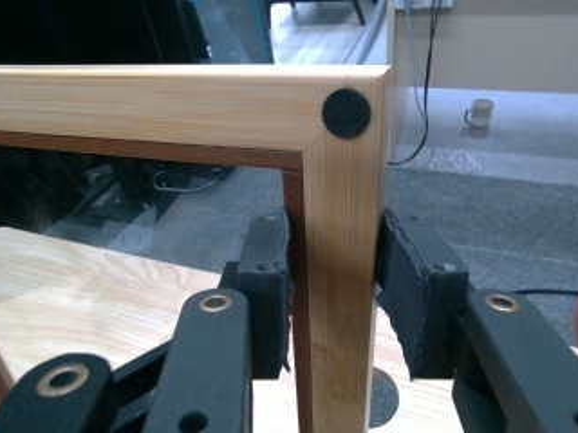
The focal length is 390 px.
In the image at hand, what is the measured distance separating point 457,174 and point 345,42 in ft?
5.00

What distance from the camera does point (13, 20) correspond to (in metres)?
1.08

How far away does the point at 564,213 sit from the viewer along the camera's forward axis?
4.183 feet

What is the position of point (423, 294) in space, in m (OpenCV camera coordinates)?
(0.026, 0.015, 0.075)

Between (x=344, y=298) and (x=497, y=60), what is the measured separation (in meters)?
1.38

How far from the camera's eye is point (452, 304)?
0.07 metres

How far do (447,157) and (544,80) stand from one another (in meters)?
0.46

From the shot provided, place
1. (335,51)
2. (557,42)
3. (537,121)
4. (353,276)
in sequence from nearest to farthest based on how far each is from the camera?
(353,276)
(557,42)
(537,121)
(335,51)

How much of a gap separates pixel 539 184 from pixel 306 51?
1.76 metres

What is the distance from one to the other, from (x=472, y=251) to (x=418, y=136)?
0.67 m

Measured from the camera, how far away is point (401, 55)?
51.23 inches

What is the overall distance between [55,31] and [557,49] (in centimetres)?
149.6

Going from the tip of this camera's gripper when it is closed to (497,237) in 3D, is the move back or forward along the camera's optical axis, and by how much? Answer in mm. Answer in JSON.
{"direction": "forward", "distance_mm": 1139}

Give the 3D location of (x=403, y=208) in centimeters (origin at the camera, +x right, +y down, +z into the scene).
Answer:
(41.8, -3.0, 141.4)

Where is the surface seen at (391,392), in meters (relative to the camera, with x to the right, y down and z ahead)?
(0.082, 0.142, 0.312)

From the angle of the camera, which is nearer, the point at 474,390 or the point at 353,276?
the point at 474,390

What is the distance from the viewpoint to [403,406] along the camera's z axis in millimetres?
302

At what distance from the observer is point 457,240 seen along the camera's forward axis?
1.26 metres

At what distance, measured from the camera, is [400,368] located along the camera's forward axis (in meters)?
0.32

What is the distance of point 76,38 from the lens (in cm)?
119.7

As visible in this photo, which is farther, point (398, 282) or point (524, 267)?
point (524, 267)

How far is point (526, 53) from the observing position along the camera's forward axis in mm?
1164

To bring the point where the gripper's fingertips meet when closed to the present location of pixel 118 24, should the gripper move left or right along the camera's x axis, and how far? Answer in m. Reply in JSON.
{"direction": "left", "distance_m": 0.506}

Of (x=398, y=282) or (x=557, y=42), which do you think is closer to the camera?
(x=398, y=282)

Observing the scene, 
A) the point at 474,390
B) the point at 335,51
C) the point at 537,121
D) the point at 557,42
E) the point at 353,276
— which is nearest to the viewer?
the point at 474,390

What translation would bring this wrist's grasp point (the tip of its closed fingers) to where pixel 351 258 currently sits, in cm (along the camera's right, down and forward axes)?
(0.2, 0.4, -1.4)

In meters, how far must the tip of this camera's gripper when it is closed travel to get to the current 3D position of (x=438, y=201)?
1.41
